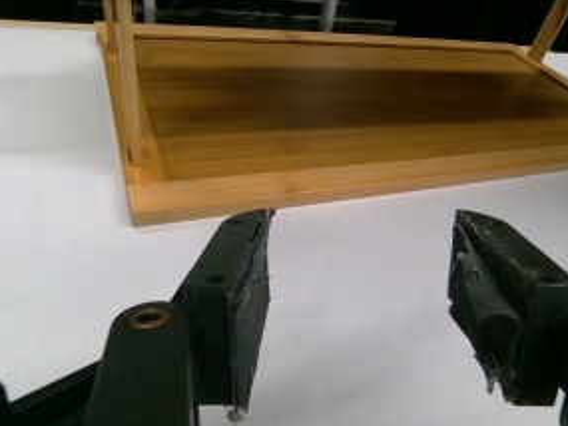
### Tell me if point (150, 395) is farther away than the bottom shelf located at (371, 114). (yes/no)
No

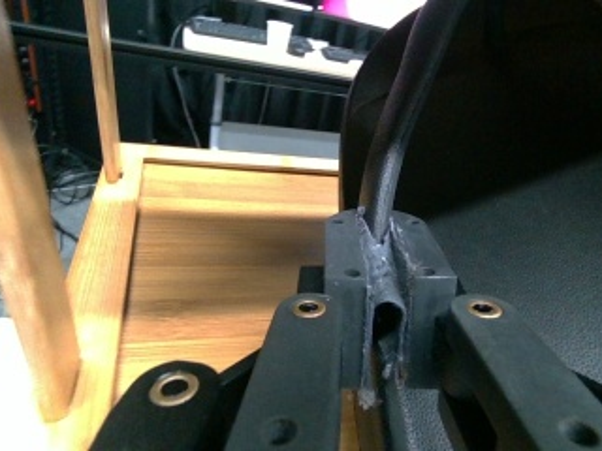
### Tell me if point (17, 207) is farther away than the shelf board located at (221, 233). (yes/no)
No

